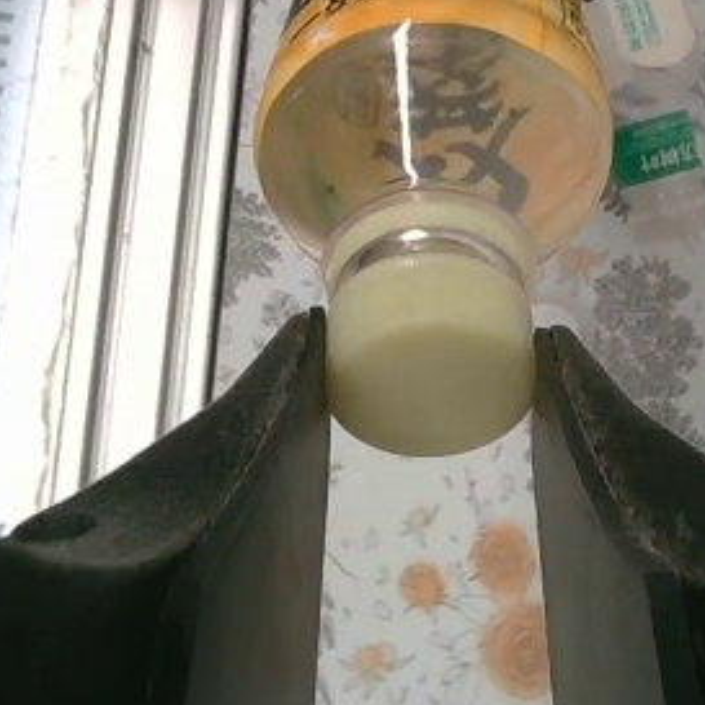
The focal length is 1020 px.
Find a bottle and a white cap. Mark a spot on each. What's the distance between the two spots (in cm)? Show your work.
Bottle: pixel (435, 112), depth ≈ 15.6 cm
White cap: pixel (429, 324), depth ≈ 13.2 cm
Gap across the image ≈ 3.0 cm
Depth gap = 15.6 - 13.2 = 2.4 cm
Total distance = √(gap across the image² + depth gap²) = √(3.0² + 2.4²) = 3.8 cm
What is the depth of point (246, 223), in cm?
46.5
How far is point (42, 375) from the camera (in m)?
0.44
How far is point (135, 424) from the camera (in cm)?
44.2
